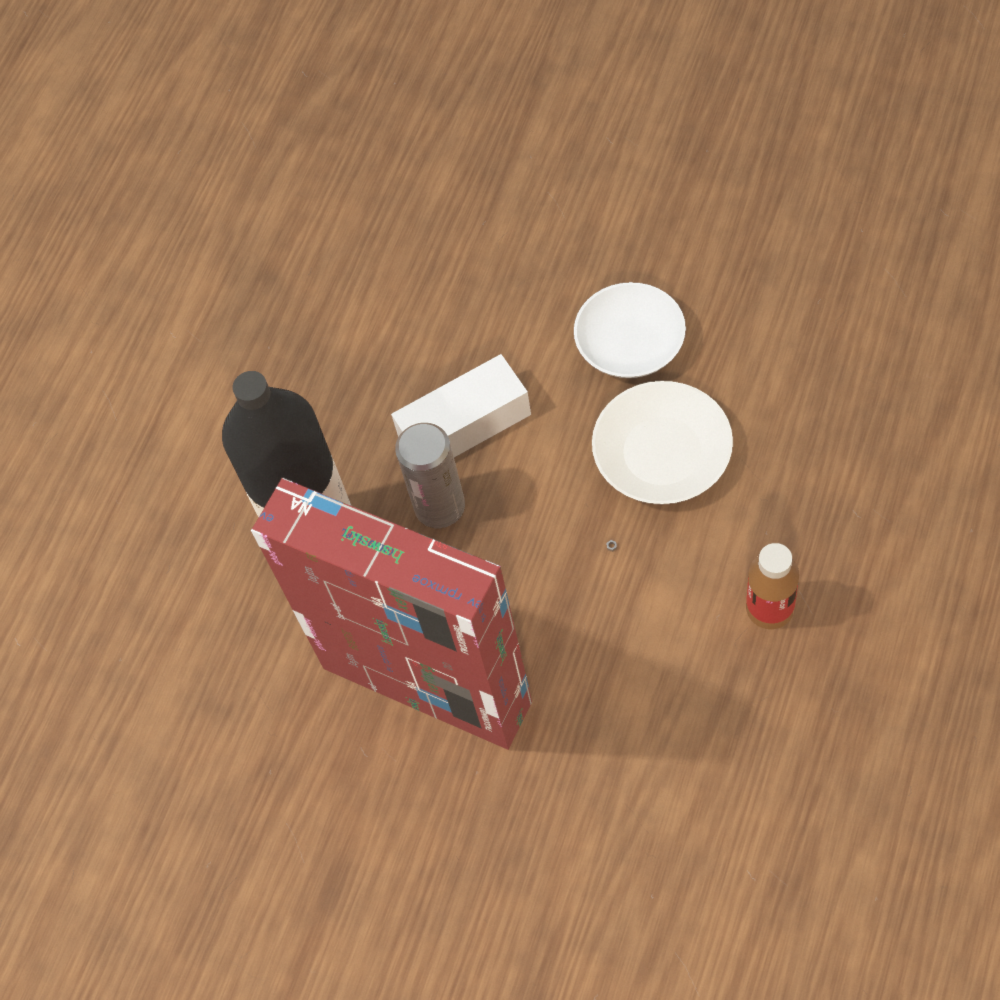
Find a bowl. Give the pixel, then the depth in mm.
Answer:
(629,330), 1810 mm

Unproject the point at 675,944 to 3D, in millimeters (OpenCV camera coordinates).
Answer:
(158, 399, 1515)

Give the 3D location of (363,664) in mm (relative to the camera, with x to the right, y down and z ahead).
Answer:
(-128, 155, 1588)

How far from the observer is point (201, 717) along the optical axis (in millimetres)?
1660

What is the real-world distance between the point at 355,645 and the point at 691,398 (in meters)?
0.455

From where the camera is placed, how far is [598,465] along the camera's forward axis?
171.7cm

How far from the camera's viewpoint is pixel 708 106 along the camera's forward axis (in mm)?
1942

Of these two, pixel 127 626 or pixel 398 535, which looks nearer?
pixel 398 535

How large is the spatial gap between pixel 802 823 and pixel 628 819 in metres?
0.160

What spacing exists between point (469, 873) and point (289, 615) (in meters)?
0.325

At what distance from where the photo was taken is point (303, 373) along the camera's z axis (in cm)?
183.1

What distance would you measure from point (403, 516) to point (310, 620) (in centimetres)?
23.0

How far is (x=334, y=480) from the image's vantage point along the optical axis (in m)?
1.602

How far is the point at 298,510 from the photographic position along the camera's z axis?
54.93 inches

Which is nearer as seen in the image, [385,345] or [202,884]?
[202,884]

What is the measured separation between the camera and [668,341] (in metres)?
1.793

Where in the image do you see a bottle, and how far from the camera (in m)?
[772,587], 1.567 m

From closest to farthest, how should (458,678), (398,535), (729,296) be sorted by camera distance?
(398,535), (458,678), (729,296)

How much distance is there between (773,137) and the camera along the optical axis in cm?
191.3
